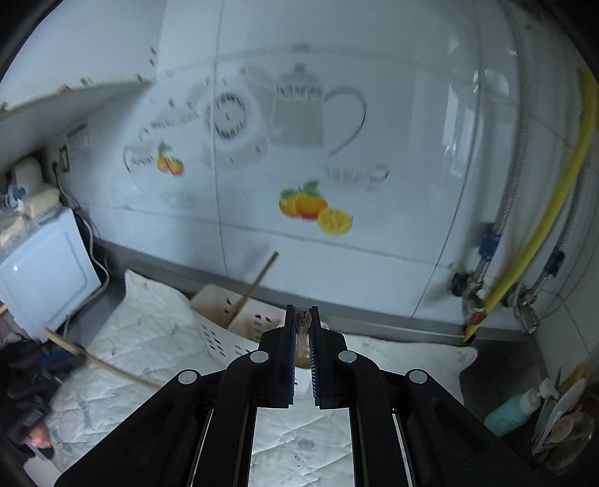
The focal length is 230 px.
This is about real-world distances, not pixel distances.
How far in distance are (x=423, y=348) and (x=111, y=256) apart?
2.569 feet

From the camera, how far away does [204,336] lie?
33.5 centimetres

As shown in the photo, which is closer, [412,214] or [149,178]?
[412,214]

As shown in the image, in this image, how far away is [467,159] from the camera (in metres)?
0.203

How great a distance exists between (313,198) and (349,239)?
73 mm

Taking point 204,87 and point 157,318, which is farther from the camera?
point 157,318

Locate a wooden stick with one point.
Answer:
(254, 289)

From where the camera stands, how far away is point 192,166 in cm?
30.6

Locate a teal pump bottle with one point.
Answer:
(513, 411)

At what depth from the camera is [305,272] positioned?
354 mm

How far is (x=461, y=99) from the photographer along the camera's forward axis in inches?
6.57

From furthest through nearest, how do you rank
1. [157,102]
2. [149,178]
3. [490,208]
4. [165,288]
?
[165,288] → [149,178] → [157,102] → [490,208]

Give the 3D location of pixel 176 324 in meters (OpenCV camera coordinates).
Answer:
(-0.262, 0.150, 0.430)

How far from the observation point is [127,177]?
34.9 cm

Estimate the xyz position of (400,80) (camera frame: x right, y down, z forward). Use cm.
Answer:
(11.2, -19.2, 18.1)

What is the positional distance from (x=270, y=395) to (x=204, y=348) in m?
0.391

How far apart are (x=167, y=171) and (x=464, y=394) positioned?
2.256 ft

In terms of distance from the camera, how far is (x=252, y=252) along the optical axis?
36.1cm

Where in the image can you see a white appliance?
(45, 269)

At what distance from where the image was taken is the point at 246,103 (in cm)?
23.9
